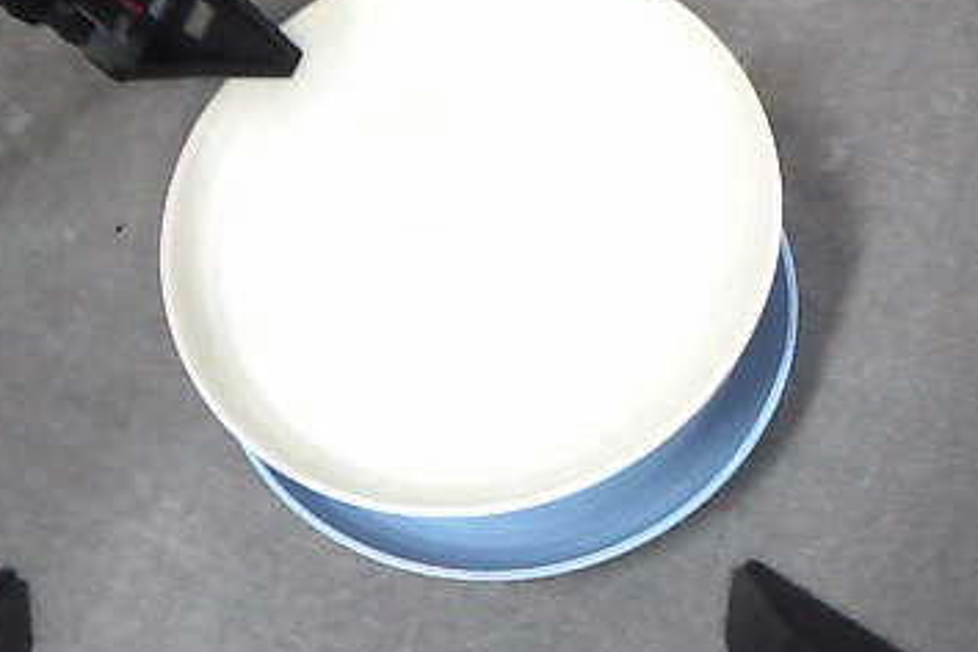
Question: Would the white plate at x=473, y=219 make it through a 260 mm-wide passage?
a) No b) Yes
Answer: b)

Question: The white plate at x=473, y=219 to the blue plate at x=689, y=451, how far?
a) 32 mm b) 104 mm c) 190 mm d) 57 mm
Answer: b)

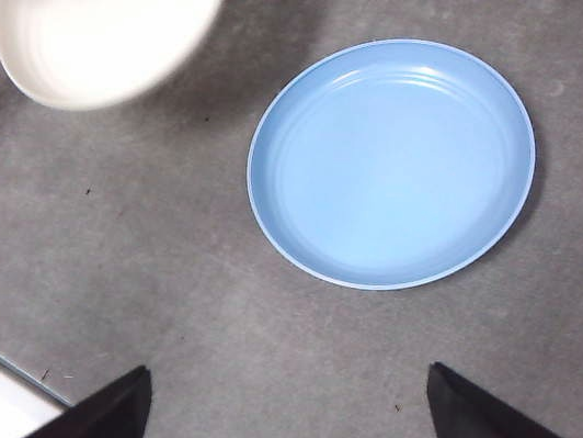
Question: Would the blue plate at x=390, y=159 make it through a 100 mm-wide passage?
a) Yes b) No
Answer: b)

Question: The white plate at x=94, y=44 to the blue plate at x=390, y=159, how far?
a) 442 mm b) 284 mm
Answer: b)

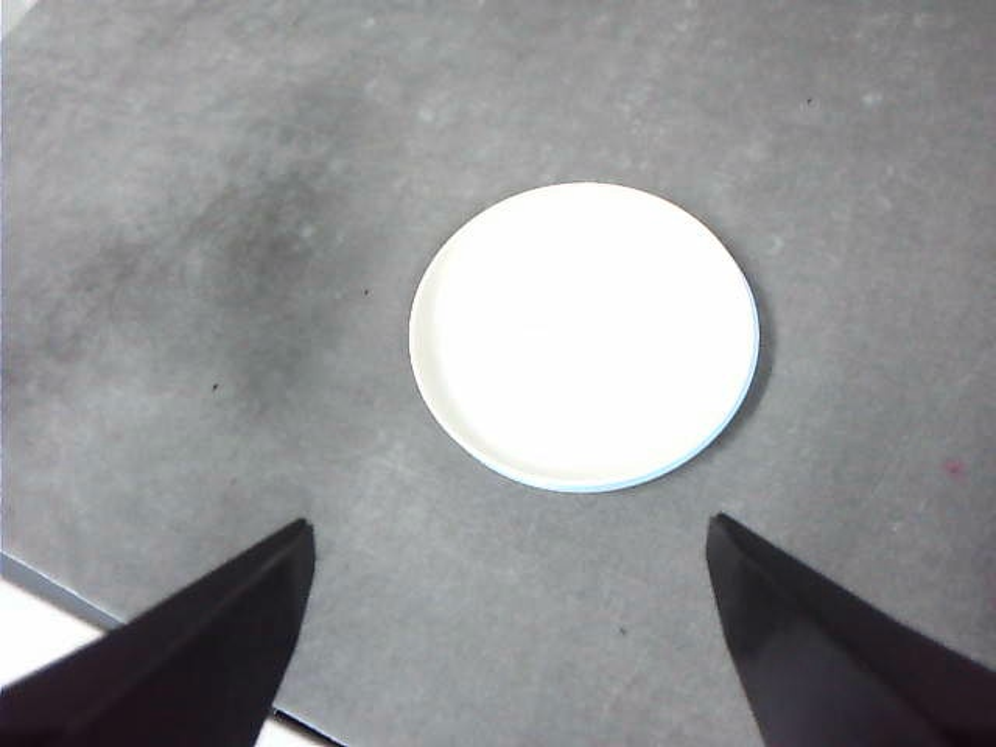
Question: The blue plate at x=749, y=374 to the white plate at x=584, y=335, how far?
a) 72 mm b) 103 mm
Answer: b)

